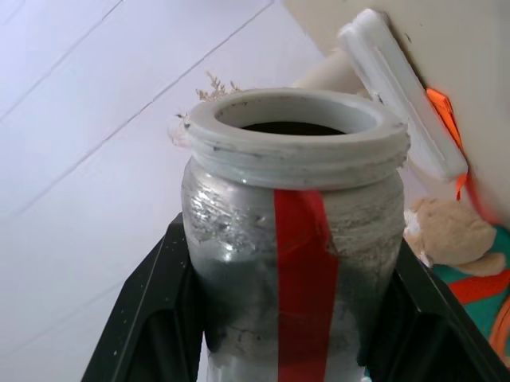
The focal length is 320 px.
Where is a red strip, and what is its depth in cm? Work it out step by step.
Position in the image: (307, 266)
Edge pixels: (279, 286), (336, 285)
Apparent span = sqrt((336 - 279)**2 + (286 - 285)**2) = 57 px
Real span ~ 1.1 cm
Depth = focal length * real span / apparent span = 320 * 1.1 / 57 = 6.2 cm
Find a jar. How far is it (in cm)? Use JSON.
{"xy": [337, 145], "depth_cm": 5.2}
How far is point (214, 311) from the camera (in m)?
0.07
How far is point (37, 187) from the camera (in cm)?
76.9
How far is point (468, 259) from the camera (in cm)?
26.9
